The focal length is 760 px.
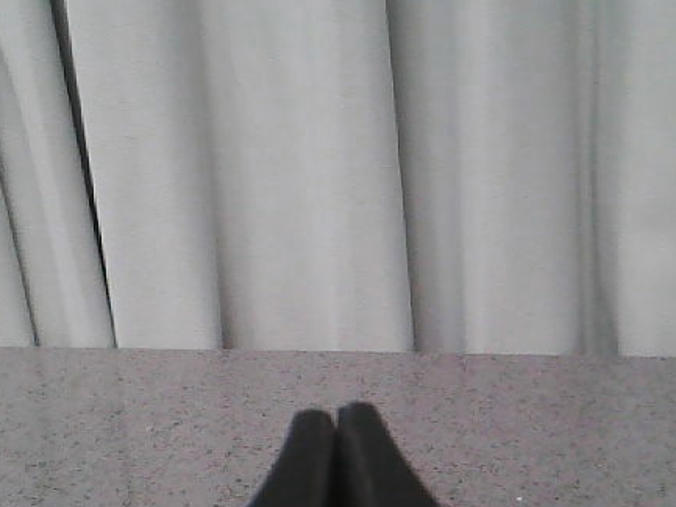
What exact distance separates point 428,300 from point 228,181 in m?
0.199

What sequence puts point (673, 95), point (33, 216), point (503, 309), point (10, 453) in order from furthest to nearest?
point (33, 216) → point (503, 309) → point (673, 95) → point (10, 453)

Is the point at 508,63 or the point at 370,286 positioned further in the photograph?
the point at 370,286

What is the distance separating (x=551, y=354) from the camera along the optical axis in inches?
24.90

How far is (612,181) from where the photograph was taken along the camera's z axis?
60.6cm

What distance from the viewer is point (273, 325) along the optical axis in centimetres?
68.3

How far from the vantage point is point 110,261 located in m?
0.654

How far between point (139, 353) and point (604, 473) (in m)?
0.395

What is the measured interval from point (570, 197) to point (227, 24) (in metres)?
0.309

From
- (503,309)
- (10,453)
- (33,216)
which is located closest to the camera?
(10,453)

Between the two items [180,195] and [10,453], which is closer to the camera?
[10,453]

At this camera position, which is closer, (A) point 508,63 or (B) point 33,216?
(A) point 508,63

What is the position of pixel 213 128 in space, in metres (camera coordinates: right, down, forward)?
(-0.105, -0.105, 0.641)

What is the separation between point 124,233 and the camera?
0.644 m

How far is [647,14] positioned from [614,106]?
0.069 metres

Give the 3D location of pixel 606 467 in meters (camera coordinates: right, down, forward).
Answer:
(0.166, 0.132, 0.475)

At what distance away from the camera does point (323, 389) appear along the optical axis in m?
0.588

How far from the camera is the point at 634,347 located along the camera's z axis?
0.632m

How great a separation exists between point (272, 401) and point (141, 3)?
1.050ft

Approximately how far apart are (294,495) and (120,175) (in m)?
0.576

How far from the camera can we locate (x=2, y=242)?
26.67 inches

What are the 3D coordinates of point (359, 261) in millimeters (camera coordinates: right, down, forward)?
(18, 6, 627)

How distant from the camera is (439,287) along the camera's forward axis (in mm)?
648
